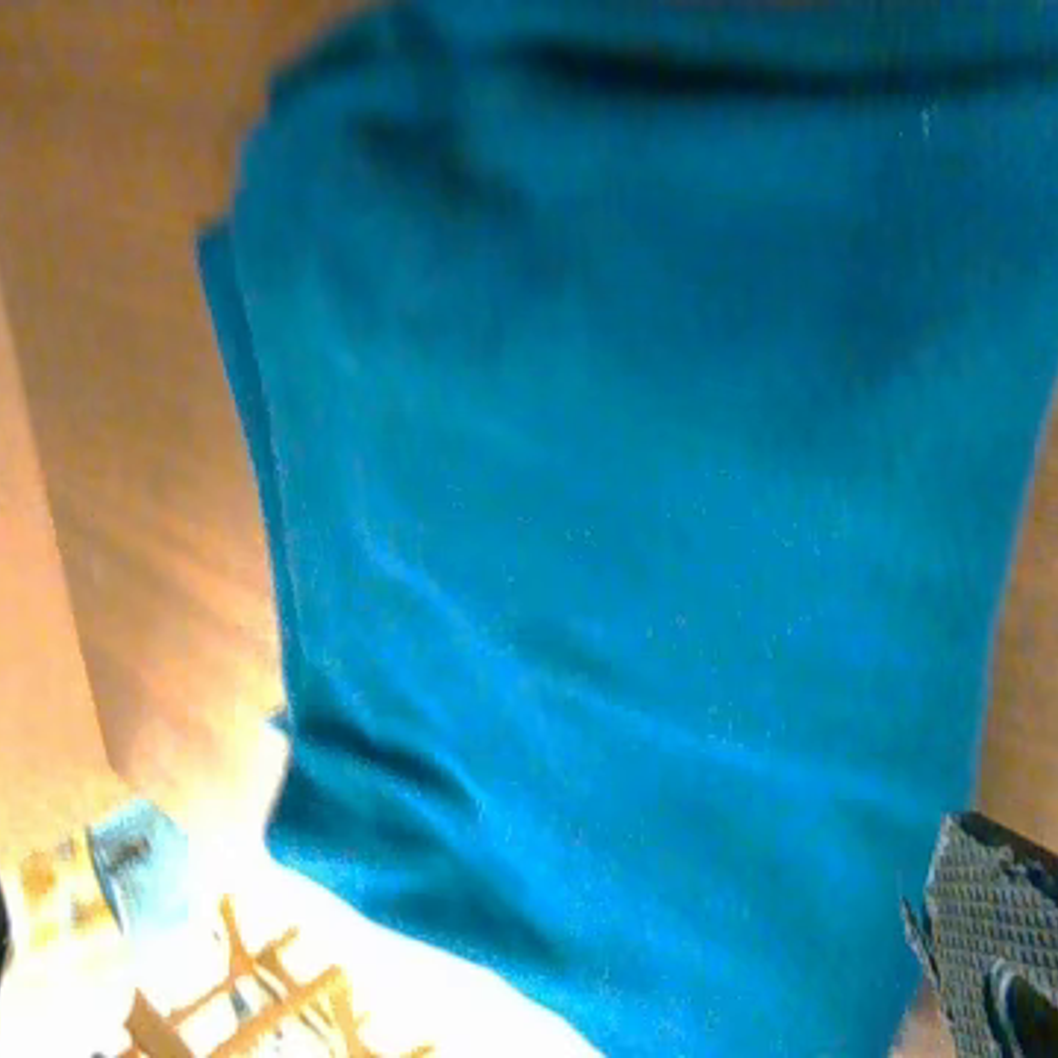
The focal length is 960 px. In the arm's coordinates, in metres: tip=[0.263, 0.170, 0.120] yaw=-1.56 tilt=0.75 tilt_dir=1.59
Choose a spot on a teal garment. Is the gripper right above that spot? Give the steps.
Teal garment: pixel (650, 254)
Spot straight below the gripper: (811, 593)
Offset right in the image ~ -0.036 m
Offset up in the image ~ 0.045 m
Image right, in the arm's axes = (cos(yaw), sin(yaw)) = (cos(-1.56), sin(-1.56)) = (0.011, -1.000)
Image up, in the arm's axes = (-sin(yaw), cos(yaw)) = (1.000, 0.011)
Move = offset right * image right + offset up * image up = -0.036 * (0.011, -1.000) + 0.045 * (1.000, 0.011) = (0.045, 0.036) m
Target = tip + move = (0.263, 0.170) + (0.045, 0.036) = (0.308, 0.206) m
Length of the move = sqrt(0.045**2 + 0.036**2) = 0.058 m
Lined up (within 0.02 m)? 0.058 >= 0.02, so no
